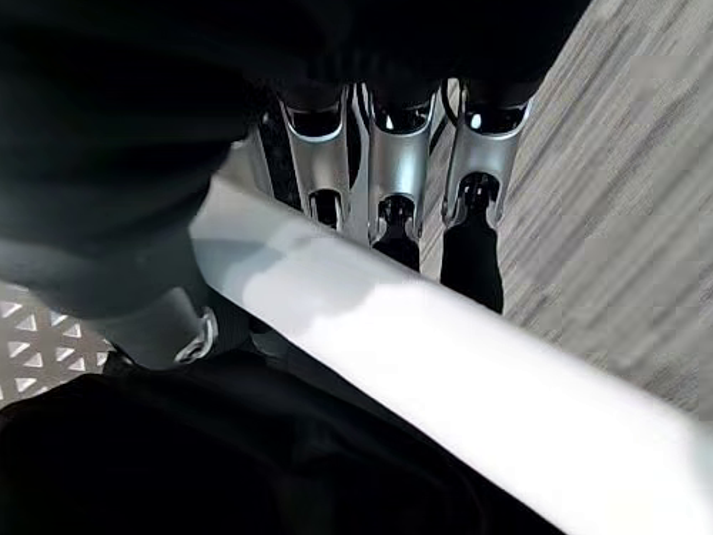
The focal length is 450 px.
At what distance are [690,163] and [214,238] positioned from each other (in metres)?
0.82

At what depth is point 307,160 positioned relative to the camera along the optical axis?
123 millimetres

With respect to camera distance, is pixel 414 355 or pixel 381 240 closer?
pixel 414 355

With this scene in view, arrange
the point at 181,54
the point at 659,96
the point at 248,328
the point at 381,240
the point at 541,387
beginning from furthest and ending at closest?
the point at 659,96, the point at 381,240, the point at 248,328, the point at 541,387, the point at 181,54

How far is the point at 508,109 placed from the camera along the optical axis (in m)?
0.11

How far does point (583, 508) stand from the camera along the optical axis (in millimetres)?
77

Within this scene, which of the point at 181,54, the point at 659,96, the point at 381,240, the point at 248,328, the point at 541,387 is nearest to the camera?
the point at 181,54

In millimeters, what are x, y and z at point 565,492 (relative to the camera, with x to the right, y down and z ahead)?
(37, 40, 78)

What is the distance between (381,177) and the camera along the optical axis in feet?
0.44

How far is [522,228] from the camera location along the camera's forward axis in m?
0.95

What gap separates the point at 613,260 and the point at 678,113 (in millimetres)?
242

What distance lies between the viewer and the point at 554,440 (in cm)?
8.0

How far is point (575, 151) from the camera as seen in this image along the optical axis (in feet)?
2.88

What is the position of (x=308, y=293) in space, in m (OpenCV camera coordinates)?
(-0.011, 0.006, 0.101)

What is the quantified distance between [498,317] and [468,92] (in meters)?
0.05

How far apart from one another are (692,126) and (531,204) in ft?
0.95

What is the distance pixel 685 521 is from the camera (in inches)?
2.79

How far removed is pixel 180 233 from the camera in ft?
0.27

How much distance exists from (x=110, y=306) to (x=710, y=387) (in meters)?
0.80

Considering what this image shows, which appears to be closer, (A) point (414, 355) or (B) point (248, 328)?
(A) point (414, 355)

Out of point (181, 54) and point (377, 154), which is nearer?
point (181, 54)

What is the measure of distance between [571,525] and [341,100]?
10.2cm

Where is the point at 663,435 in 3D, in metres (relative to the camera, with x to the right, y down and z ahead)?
(0.055, 0.030, 0.078)
